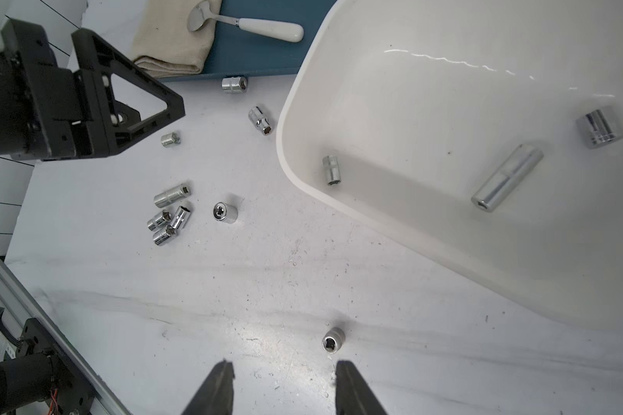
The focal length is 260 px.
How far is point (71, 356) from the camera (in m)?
0.38
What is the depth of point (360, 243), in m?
0.24
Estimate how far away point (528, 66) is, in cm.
19.5
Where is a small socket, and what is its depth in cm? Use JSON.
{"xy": [331, 169], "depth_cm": 24.6}
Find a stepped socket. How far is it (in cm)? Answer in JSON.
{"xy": [259, 119], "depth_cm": 28.5}
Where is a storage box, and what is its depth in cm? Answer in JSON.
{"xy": [286, 128], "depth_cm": 21.4}
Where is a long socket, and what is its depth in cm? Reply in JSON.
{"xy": [507, 177], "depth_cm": 19.6}
